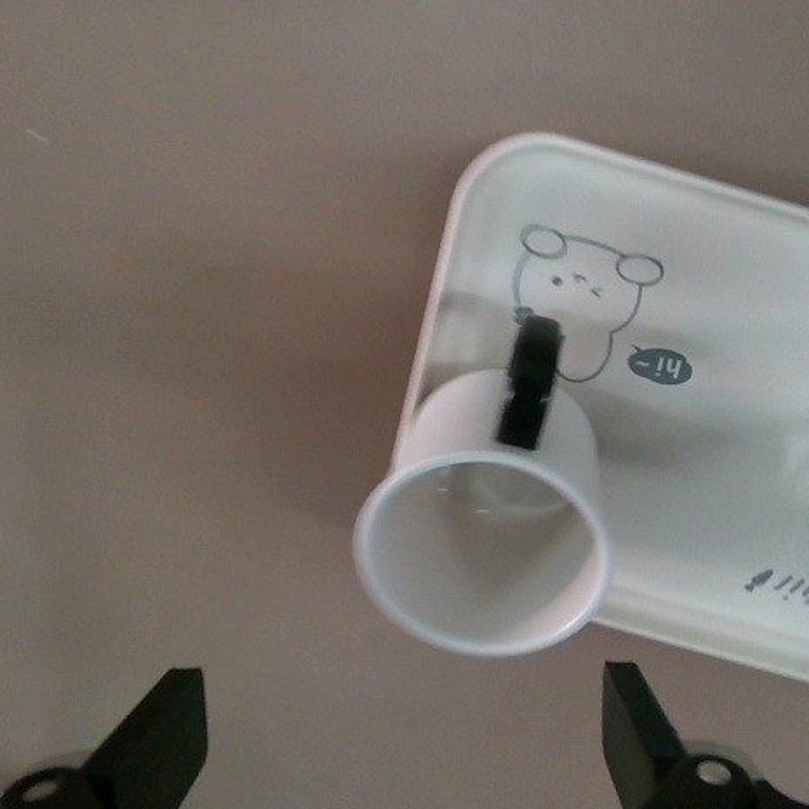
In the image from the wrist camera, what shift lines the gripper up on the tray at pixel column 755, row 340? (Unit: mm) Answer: 139 to the right, 87 up
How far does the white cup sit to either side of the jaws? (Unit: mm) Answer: 25 to the right
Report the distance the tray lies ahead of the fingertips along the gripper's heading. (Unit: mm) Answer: 128
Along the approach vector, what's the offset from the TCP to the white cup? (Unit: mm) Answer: 160
